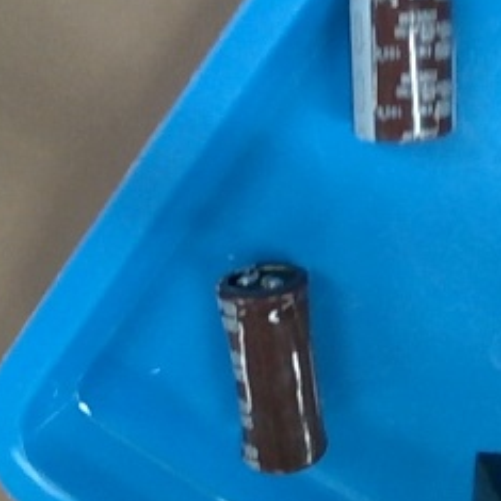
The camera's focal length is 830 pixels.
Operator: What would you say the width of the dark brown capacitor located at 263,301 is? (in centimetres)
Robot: 2.3 cm
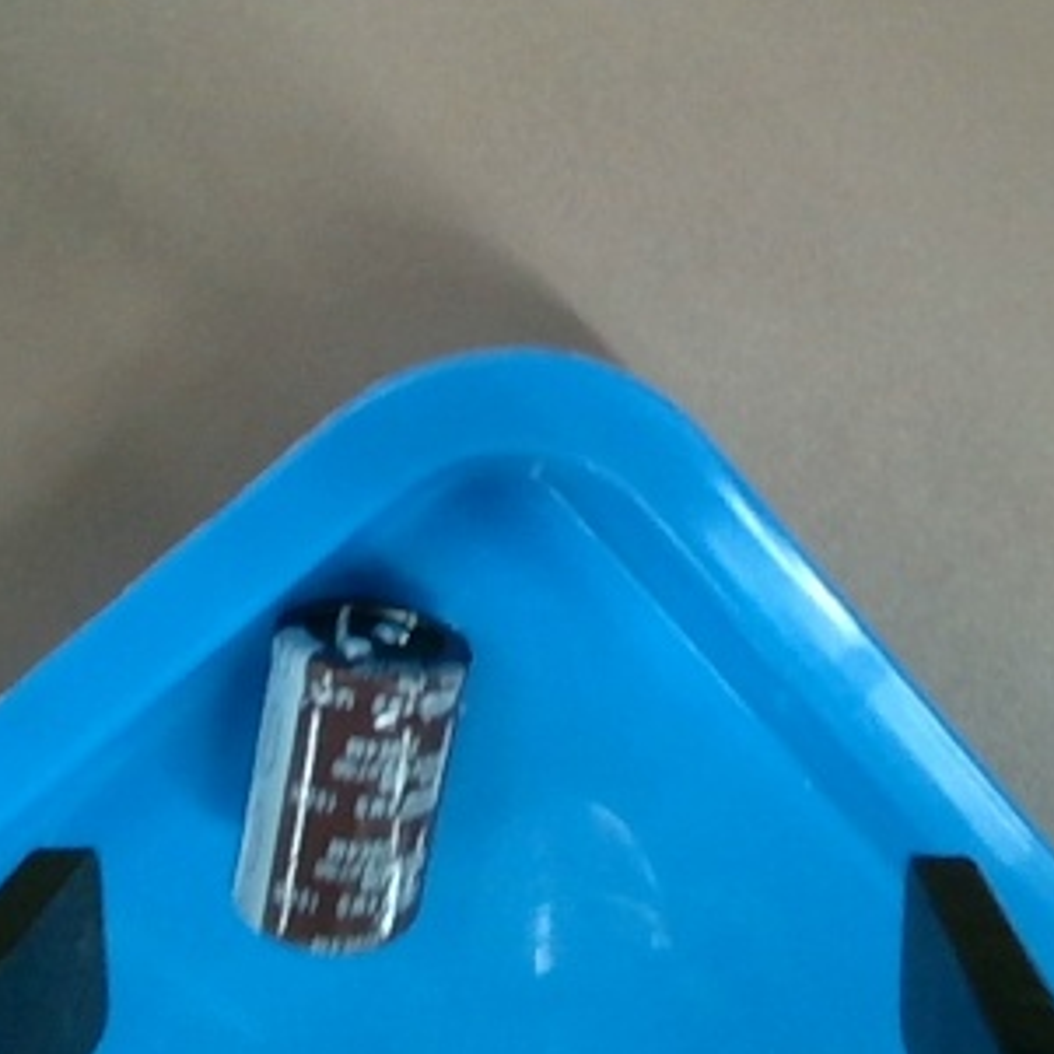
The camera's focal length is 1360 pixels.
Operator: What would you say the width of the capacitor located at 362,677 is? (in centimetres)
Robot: 2.8 cm
